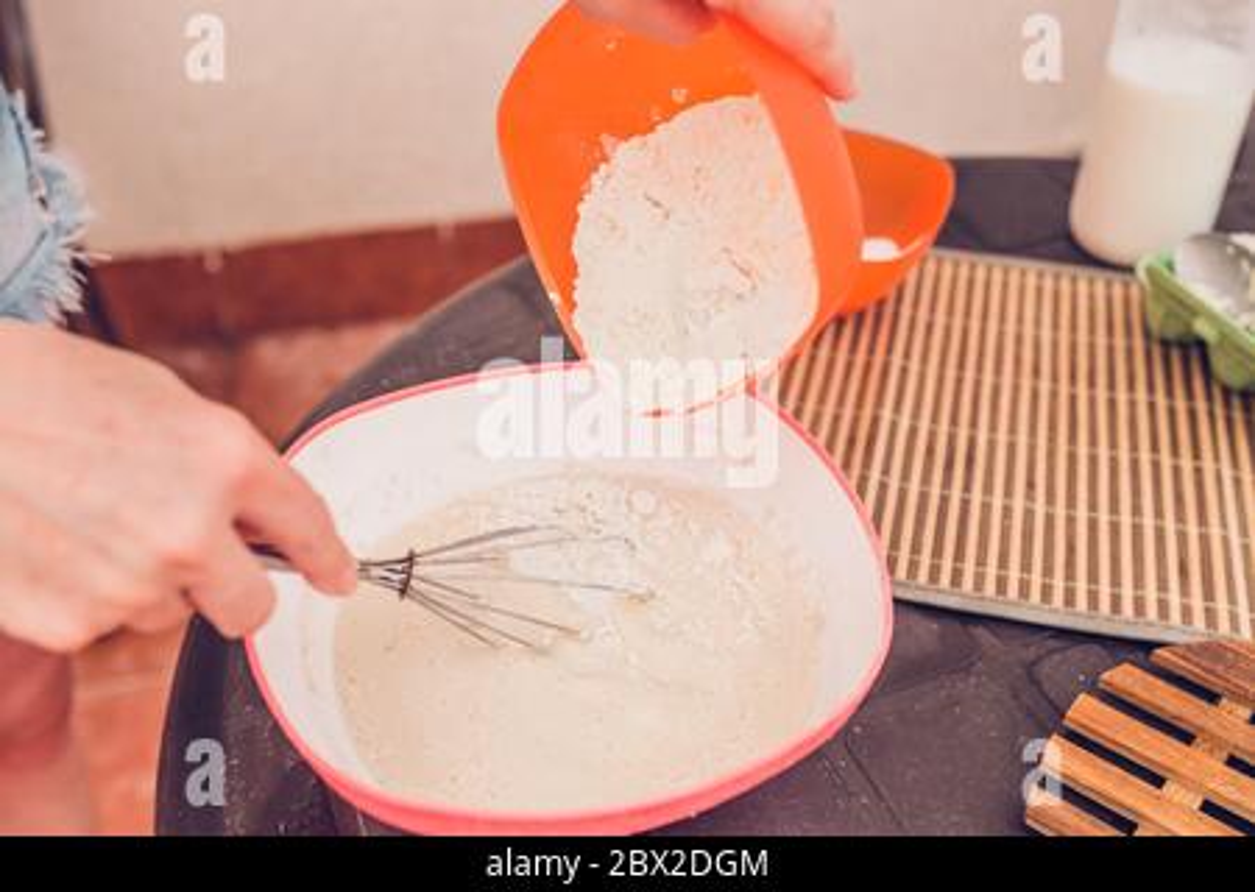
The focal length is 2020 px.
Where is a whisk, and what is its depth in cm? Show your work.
Position in the image: (469, 575)
Endpoints: (252, 550), (651, 595)
Size in pixels = sqrt((651 - 252)^2 + (595 - 550)^2) = 402 px
Real size ≈ 17.9 cm
Distance = focal length * real size / size in pixels = 2020 * 17.9 / 402 = 89.9 cm
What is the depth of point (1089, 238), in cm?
117.6
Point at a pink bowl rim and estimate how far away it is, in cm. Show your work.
Position in the image: (598, 815)
Endpoints: (269, 709), (888, 653)
Size in pixels = sqrt((888 - 269)^2 + (709 - 653)^2) = 622 px
Real size ≈ 23.8 cm
Distance = focal length * real size / size in pixels = 2020 * 23.8 / 622 = 77.3 cm
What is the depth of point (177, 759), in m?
0.852
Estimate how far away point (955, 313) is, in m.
1.116
